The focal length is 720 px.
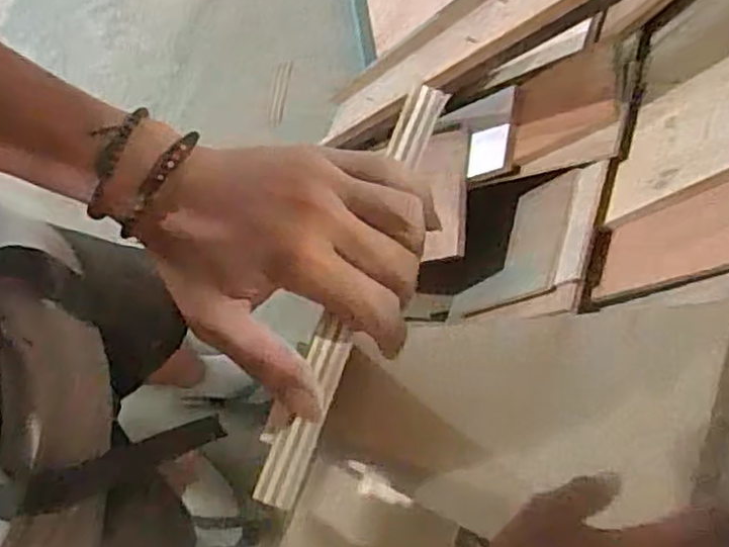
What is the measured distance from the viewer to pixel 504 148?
3.754ft

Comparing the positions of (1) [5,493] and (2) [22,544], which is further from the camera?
(2) [22,544]

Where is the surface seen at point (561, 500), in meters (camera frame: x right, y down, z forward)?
(0.112, 0.129, 0.422)

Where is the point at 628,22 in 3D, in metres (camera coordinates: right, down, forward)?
(0.377, -0.358, 1.018)

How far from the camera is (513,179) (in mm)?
1139

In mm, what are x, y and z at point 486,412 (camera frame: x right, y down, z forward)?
(127, 143, 761)

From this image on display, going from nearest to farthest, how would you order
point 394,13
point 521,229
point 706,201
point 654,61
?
point 706,201 < point 654,61 < point 521,229 < point 394,13

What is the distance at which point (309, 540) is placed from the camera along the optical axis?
4.620 ft

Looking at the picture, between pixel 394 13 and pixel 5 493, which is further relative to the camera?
pixel 394 13

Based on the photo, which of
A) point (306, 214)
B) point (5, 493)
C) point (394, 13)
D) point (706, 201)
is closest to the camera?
point (306, 214)

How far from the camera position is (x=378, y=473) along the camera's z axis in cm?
105.4

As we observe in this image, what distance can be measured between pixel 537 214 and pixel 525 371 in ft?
1.455

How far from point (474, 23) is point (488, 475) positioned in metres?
0.590

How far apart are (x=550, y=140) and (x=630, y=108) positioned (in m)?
0.139

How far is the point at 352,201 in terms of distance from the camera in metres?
0.325

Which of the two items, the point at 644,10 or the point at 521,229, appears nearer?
the point at 644,10

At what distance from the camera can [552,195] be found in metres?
1.083

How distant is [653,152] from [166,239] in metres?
0.739

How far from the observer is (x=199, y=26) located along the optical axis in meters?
1.753

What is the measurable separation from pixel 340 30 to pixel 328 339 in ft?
4.737

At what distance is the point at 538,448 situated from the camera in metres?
0.669

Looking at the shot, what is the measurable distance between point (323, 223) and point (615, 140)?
0.764 metres

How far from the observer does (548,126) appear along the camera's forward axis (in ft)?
3.526
